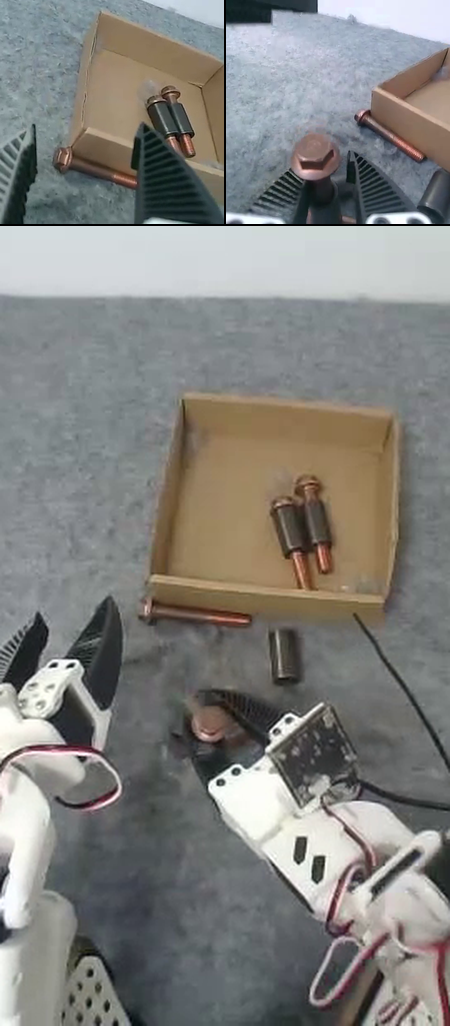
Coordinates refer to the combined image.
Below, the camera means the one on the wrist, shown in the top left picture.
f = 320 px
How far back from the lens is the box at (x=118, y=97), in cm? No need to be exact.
Somewhere near 31 cm.

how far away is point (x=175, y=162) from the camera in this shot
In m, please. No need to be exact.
That's 0.11 m.

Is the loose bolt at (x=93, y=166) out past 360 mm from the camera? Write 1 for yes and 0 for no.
0

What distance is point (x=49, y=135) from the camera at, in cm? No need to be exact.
Looks like 25 cm.

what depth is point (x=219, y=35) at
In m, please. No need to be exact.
It's about 0.51 m away.

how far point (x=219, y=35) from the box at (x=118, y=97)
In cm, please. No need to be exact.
About 27 cm, straight-line.

